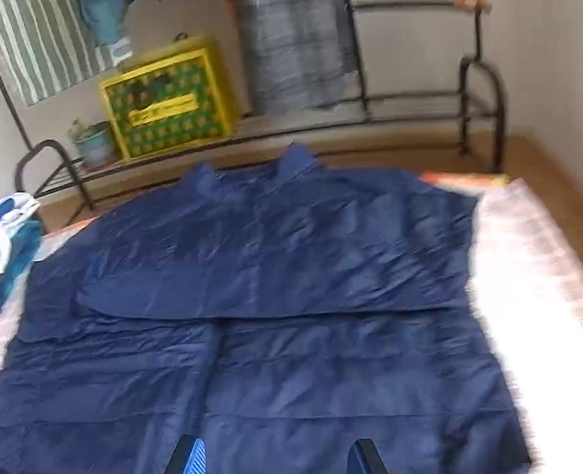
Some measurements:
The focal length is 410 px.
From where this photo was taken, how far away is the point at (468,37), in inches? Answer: 49.5 in.
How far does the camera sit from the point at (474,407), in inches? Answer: 10.8 in.
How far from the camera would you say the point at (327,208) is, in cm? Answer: 52.6 cm.
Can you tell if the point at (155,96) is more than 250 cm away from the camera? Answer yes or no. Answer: No.
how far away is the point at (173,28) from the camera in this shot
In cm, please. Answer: 115.0 cm.
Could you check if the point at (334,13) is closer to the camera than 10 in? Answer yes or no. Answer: No.
